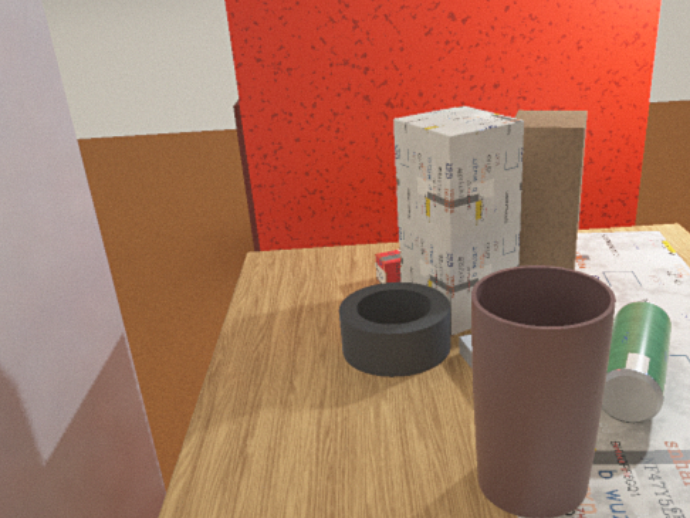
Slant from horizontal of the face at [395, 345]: 90 deg
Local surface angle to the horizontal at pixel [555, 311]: 89 deg
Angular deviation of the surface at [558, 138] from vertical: 0 deg
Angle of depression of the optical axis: 23 deg
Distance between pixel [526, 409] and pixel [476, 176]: 289 mm
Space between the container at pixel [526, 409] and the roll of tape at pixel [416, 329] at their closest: 129 mm
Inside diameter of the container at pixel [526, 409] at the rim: 87 mm
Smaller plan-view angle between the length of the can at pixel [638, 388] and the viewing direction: 28 deg
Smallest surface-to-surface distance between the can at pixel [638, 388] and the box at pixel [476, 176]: 112 mm
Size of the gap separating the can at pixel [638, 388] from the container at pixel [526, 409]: 55 mm
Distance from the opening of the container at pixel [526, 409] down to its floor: 156 mm
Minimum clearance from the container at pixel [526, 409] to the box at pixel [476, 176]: 180 mm
